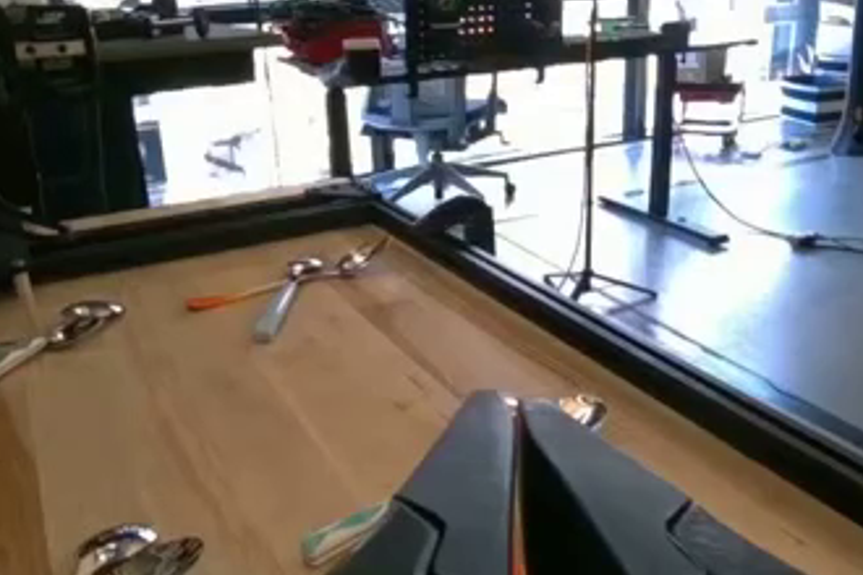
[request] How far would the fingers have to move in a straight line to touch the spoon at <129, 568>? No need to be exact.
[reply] 31 centimeters
